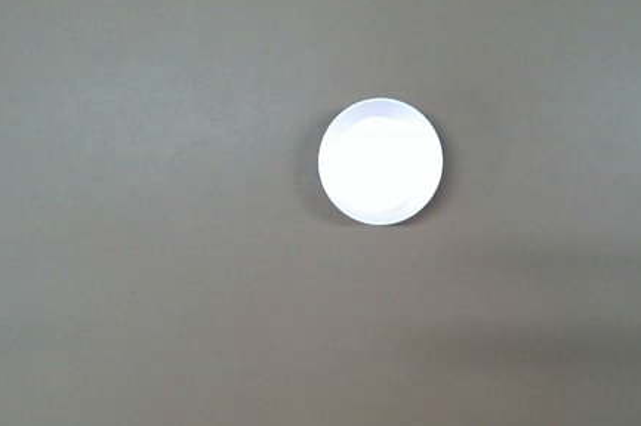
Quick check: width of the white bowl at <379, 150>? About 121mm.
